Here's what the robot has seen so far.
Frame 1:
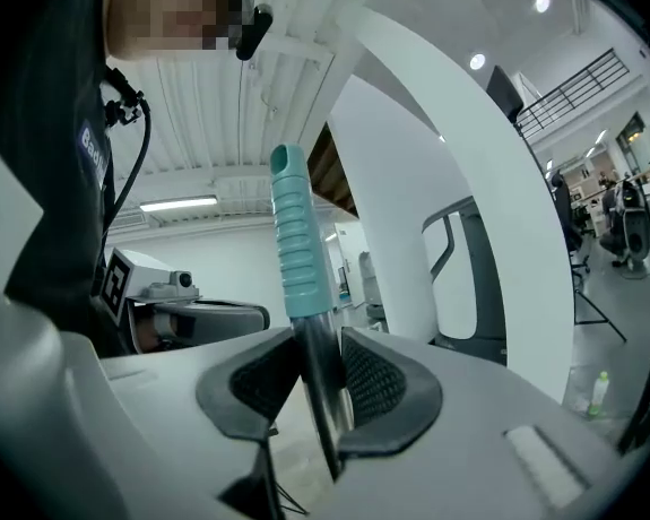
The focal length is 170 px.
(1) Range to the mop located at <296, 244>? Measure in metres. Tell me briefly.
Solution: About 0.08m.
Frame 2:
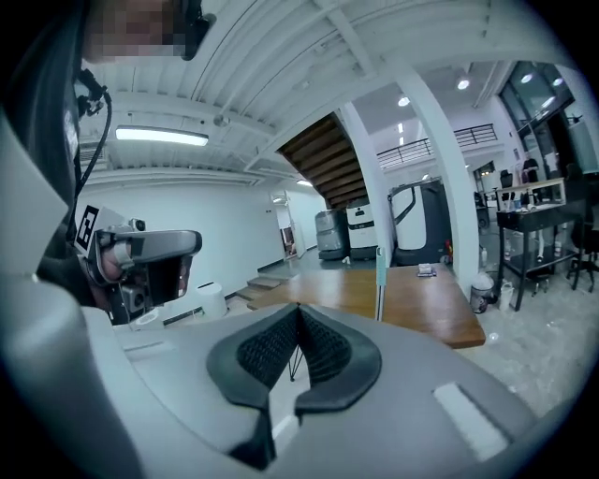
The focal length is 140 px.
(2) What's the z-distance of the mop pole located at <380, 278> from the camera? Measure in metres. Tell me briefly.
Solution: The depth is 0.31m.
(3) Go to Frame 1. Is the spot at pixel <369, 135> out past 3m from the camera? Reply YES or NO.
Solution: NO
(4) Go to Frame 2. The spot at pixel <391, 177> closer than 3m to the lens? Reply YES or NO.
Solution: NO
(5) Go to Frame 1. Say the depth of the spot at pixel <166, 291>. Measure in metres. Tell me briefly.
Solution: Maybe 0.15m.
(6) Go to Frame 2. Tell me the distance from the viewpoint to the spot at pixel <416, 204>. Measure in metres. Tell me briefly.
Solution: 1.39m.
